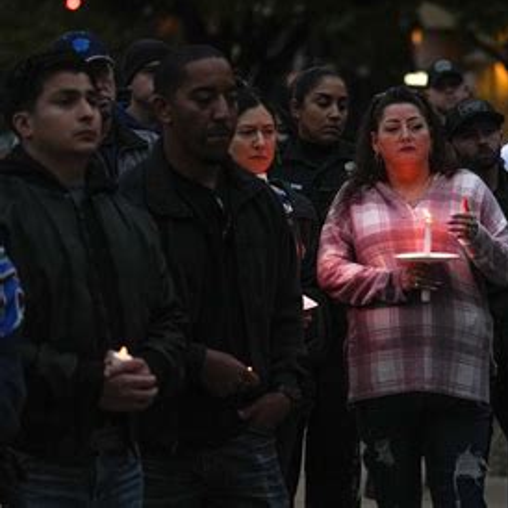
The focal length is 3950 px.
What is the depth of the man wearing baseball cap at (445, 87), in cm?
2378.8
